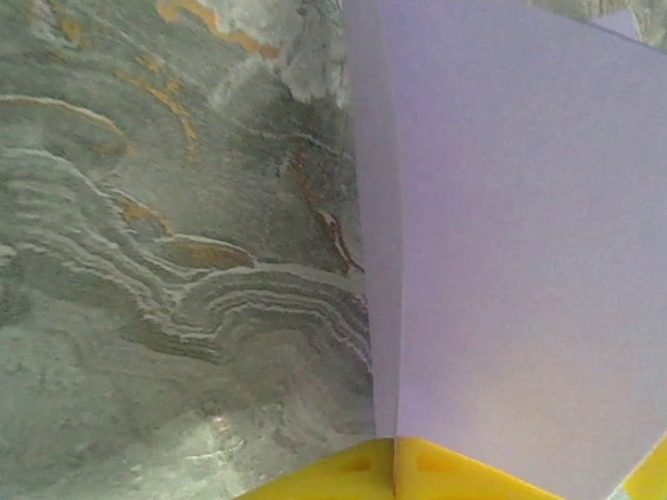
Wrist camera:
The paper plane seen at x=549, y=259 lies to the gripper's right.
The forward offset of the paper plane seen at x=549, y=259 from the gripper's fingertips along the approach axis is 1.9 centimetres.
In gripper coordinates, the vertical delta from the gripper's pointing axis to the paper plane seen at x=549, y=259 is 3.3 centimetres up.
